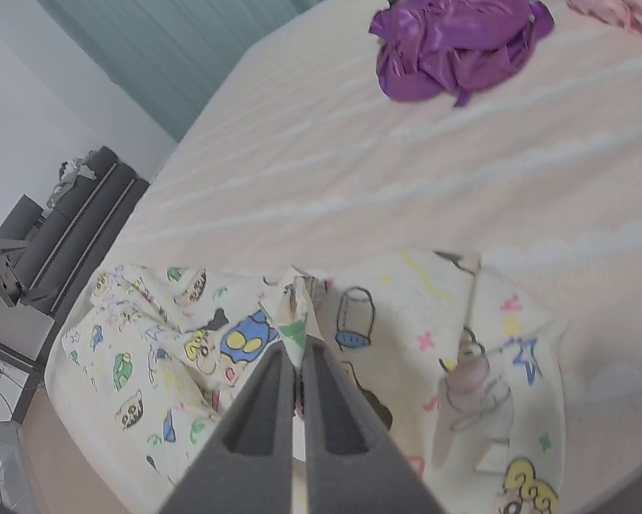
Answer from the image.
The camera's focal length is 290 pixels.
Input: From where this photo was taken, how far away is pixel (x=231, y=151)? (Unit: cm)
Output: 49.7 cm
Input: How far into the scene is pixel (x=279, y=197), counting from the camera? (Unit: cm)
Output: 33.5 cm
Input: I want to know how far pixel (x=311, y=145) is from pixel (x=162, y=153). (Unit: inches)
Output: 91.1 in
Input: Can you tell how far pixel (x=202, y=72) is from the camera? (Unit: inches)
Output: 63.1 in
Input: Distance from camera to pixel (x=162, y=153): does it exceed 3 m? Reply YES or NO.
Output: NO
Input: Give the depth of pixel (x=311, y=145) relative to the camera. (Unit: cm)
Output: 35.8 cm
